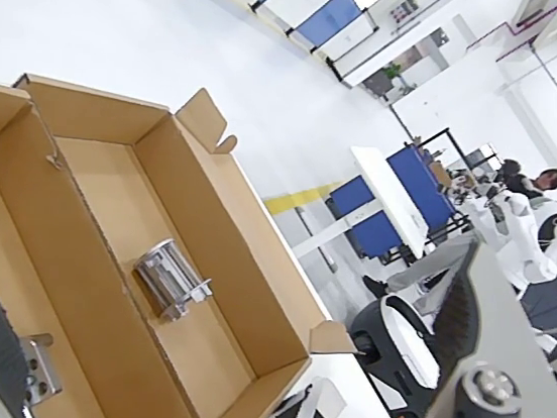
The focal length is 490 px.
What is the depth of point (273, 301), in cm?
51.5
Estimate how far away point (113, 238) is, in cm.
45.4
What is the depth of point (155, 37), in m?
2.67
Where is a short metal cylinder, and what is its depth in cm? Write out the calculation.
Pixel: (169, 281)
Edges: (146, 252), (187, 305)
Apparent size = √((187 − 146)² + (305 − 252)²) = 67 px
True size ≈ 6.0 cm
Distance = focal length × true size ÷ apparent size = 490 × 6.0 ÷ 67 = 43.9 cm
